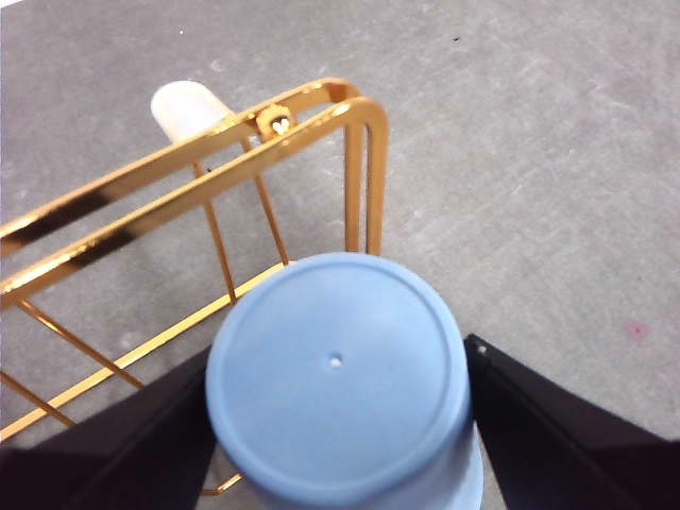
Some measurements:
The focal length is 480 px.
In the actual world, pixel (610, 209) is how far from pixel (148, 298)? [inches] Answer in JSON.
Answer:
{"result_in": 11.1}
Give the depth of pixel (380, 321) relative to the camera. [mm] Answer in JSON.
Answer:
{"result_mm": 103}
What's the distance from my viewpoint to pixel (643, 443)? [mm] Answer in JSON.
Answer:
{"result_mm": 73}
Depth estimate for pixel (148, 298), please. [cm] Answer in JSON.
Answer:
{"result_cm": 27.9}
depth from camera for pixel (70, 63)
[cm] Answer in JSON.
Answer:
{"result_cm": 39.1}
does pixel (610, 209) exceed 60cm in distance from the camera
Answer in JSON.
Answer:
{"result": false}
